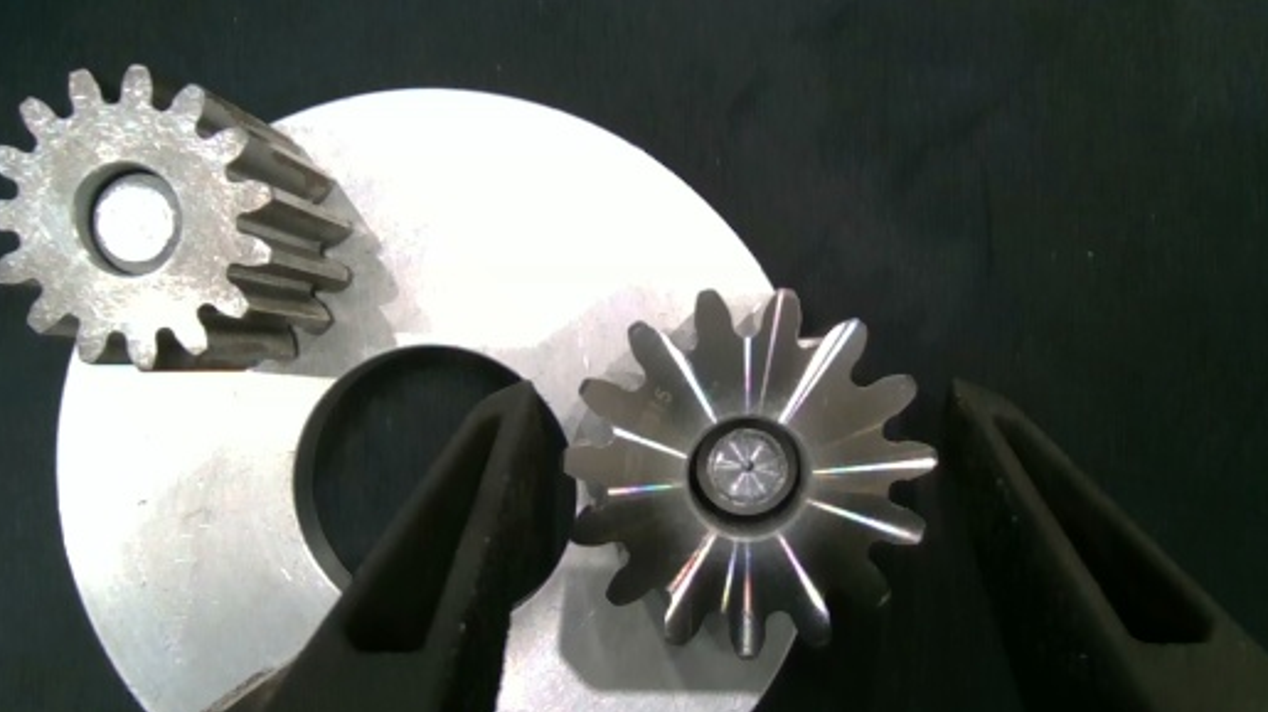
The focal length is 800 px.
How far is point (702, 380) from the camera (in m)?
0.11
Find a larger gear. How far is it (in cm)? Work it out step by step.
Pixel: (171, 220)
Endpoints: (91, 360), (232, 106)
Size in the image = √((232 − 91)² + (360 − 106)²) = 291 px
True size ≈ 4.1 cm
Depth = focal length × true size ÷ size in the image = 800 × 4.1 ÷ 291 = 11.3 cm
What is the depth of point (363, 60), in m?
0.14
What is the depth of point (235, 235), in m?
0.11
